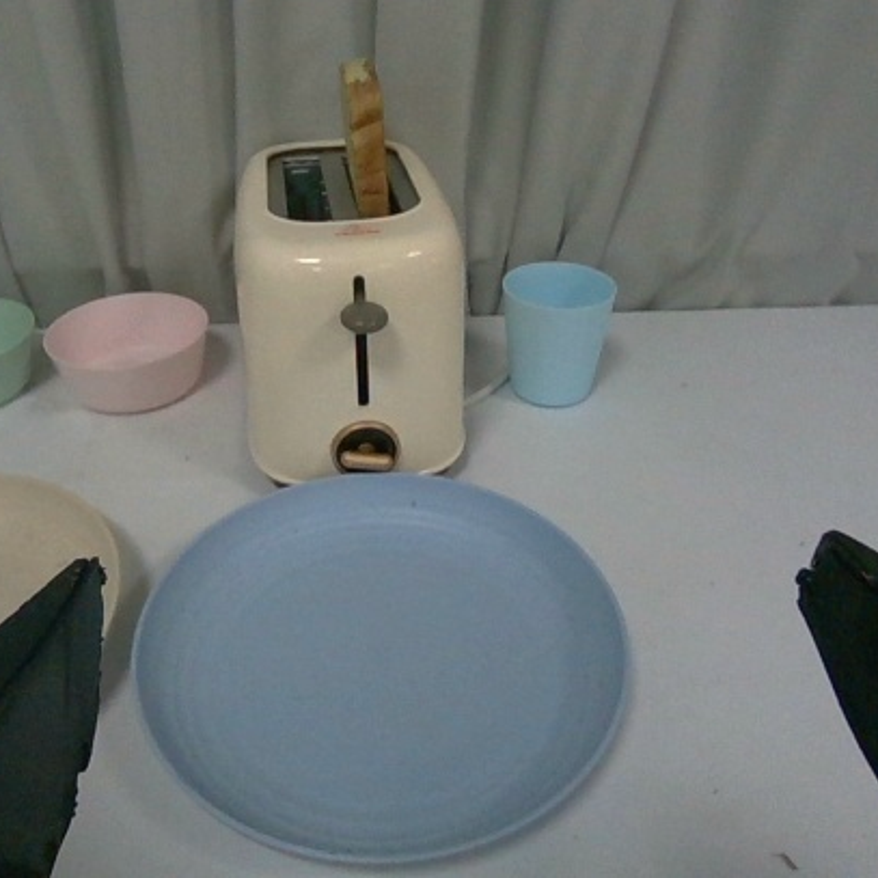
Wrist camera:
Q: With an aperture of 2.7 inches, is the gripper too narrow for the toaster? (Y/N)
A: Y.
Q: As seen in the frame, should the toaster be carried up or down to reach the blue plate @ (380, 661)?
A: Down.
